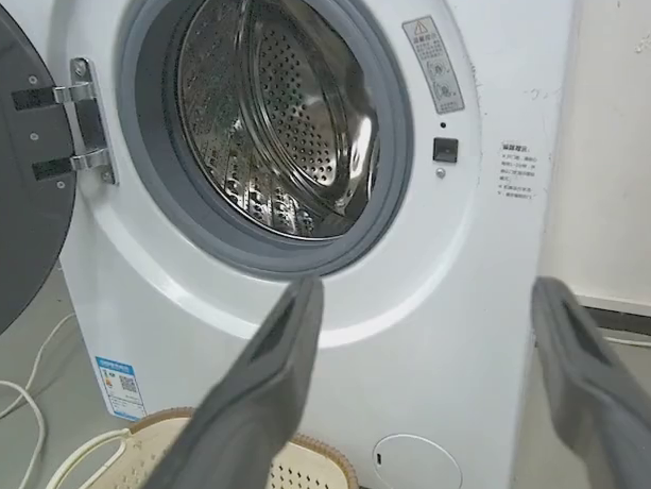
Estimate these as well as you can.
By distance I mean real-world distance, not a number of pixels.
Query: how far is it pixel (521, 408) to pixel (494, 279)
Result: About 16.0 centimeters apart.
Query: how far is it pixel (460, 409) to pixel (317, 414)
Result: About 18.4 centimeters apart.
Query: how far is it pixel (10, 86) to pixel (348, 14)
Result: About 34.8 centimeters apart.
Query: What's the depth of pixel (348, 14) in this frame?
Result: About 45.8 centimeters from the camera.
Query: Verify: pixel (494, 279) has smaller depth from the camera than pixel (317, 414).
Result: Yes.
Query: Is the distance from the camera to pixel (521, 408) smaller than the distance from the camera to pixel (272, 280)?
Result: Yes.
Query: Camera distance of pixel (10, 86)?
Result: I'd estimate 56.6 centimeters.
